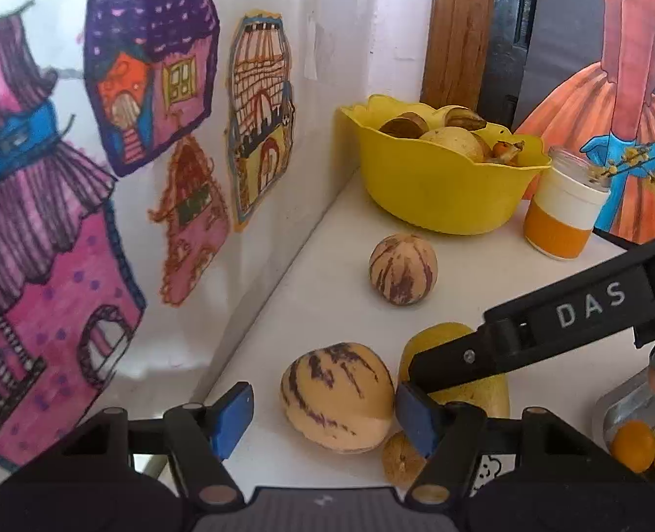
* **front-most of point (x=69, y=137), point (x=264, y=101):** Point (x=69, y=137)
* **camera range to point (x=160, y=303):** 12 centimetres
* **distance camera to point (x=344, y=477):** 15 centimetres
